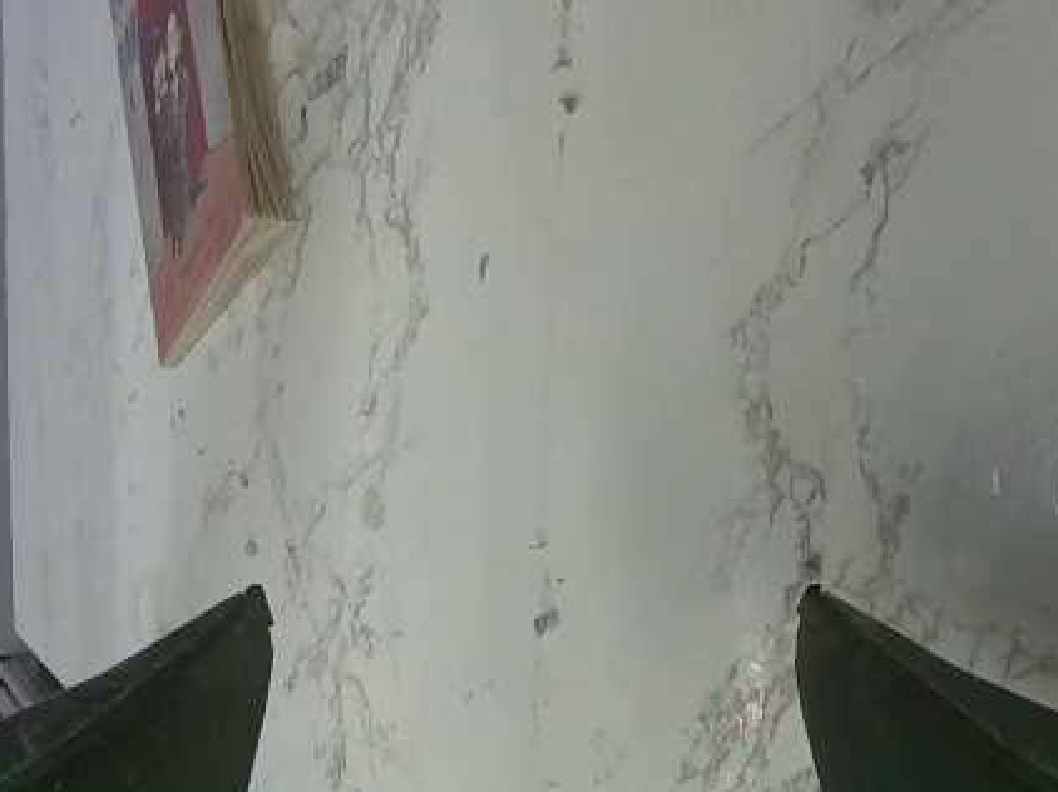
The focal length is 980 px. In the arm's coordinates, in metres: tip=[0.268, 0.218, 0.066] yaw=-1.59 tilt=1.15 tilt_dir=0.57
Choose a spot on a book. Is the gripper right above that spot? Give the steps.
Book: pixel (189, 46)
Spot straight below the gripper: (760, 590)
Error right in the image ≈ -0.246 m
Error up in the image ≈ 0.182 m
Image right, in the arm's axes = (cos(yaw), sin(yaw)) = (cos(-1.59), sin(-1.59)) = (-0.019, -1.000)
Image up, in the arm's axes = (-sin(yaw), cos(yaw)) = (1.000, -0.019)
Move = error right × image right + error up × image up = -0.246 × (-0.019, -1.000) + 0.182 × (1.000, -0.019) = (0.187, 0.243) m
Goal = tip + move = (0.268, 0.218) + (0.187, 0.243) = (0.455, 0.461) m
Length of the move = √(0.187² + 0.243²) = 0.307 m
Lined up (within 0.02 m)? 0.307 ≥ 0.02, so no
